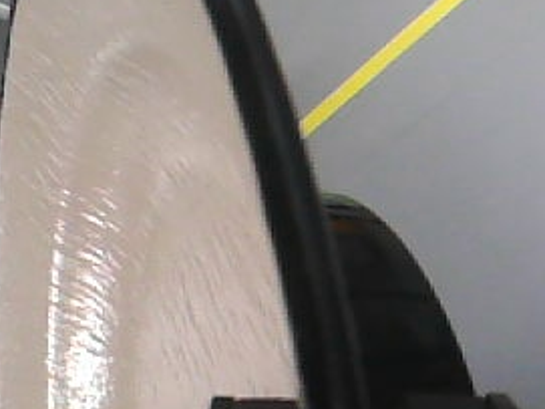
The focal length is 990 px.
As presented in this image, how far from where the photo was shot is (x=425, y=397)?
0.11 meters

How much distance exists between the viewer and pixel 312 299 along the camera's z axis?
0.09 m

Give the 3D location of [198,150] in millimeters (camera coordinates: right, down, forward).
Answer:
(-14, -10, 189)

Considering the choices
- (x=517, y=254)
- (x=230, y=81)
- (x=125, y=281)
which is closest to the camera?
(x=230, y=81)

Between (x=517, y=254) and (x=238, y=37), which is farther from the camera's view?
(x=517, y=254)

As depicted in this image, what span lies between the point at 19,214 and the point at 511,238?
1449 millimetres

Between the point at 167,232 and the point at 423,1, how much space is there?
1.90 m

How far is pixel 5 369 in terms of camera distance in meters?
0.26

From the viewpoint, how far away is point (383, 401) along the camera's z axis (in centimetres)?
10.9

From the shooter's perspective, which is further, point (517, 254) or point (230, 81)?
point (517, 254)

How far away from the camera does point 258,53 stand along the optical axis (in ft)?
0.35

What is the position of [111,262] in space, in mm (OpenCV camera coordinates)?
(-36, 13, 227)

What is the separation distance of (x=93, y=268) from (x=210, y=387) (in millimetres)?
55

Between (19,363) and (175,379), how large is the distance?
2.72 inches

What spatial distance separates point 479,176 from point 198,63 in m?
1.61

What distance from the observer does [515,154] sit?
167.8cm

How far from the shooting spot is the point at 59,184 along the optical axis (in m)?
0.24

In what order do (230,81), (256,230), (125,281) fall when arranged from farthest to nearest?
(125,281) > (256,230) > (230,81)

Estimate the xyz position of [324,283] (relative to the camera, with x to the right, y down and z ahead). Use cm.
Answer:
(0.5, 0.8, 9.5)

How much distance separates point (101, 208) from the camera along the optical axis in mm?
227

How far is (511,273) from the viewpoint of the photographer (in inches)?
63.18

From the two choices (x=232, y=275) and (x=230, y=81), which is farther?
(x=232, y=275)

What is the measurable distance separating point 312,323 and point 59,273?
0.16 metres
